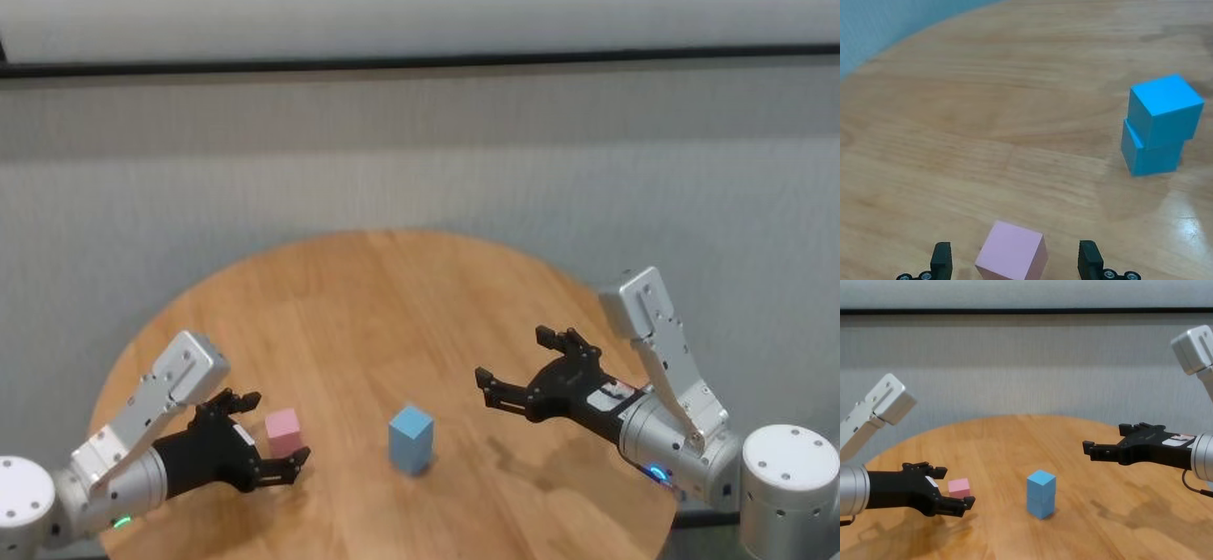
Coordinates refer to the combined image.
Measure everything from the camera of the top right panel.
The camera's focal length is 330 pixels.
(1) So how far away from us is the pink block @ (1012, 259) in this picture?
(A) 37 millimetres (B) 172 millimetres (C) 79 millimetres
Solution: B
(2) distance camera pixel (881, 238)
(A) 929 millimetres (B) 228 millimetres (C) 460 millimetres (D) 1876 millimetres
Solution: B
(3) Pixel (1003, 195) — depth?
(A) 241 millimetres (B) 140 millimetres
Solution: A
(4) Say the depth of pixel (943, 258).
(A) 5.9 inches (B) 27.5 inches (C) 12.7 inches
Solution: A
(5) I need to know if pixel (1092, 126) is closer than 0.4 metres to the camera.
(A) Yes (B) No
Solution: A
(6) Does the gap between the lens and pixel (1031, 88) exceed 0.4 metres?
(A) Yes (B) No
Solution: B
